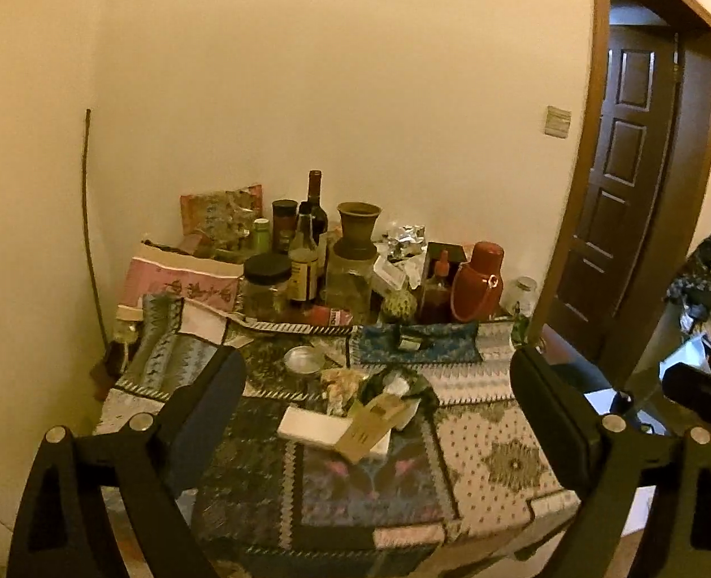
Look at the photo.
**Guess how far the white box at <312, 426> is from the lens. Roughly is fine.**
48 cm

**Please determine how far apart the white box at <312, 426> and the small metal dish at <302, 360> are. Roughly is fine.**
15 cm

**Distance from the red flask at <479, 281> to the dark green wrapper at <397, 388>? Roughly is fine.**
29 cm

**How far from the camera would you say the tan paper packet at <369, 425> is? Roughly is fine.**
46 cm

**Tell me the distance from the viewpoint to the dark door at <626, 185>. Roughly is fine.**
135 cm

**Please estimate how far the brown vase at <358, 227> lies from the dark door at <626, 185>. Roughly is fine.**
162 cm

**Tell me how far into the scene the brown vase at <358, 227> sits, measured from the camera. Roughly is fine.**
65 cm

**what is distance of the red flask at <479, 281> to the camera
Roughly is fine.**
66 cm

